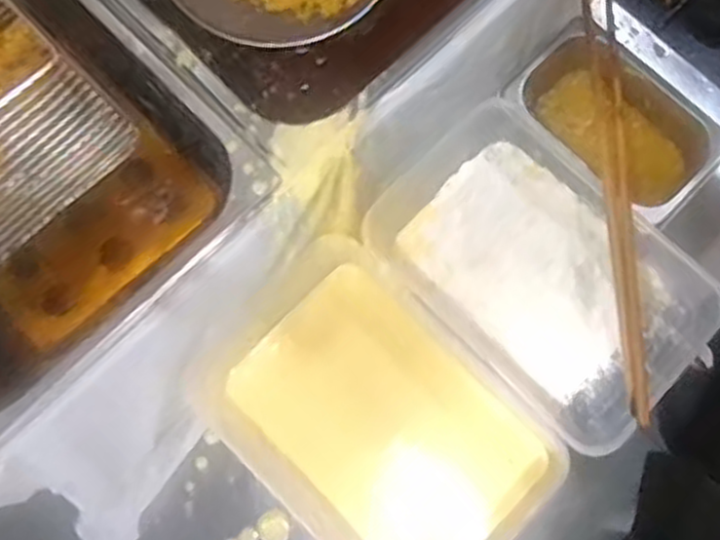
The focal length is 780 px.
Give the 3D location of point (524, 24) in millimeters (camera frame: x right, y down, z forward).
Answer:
(130, -195, 596)

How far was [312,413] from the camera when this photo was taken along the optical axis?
0.639m

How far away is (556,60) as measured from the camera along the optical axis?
25.32 inches

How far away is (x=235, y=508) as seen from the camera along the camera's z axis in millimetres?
669

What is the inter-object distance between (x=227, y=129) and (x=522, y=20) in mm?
237

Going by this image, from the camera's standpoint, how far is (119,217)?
0.686 metres

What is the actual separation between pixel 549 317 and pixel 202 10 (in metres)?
0.365

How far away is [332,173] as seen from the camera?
0.545m

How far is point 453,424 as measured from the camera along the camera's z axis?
0.614 metres

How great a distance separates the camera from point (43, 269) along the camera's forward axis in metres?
0.686

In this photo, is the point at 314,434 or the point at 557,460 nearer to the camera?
the point at 557,460

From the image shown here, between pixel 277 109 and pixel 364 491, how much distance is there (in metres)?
0.302

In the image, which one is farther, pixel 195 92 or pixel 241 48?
pixel 241 48

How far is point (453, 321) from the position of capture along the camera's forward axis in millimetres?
629

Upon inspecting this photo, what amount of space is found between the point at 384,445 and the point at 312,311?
11.9cm

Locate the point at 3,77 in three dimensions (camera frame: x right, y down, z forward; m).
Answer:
(-0.218, -0.125, 0.555)

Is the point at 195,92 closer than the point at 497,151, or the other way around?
the point at 195,92

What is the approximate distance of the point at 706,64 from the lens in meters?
0.665

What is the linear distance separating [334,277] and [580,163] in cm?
21.5

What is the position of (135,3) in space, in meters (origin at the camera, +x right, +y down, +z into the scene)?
(-0.152, -0.191, 0.592)

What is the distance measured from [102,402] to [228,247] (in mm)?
128
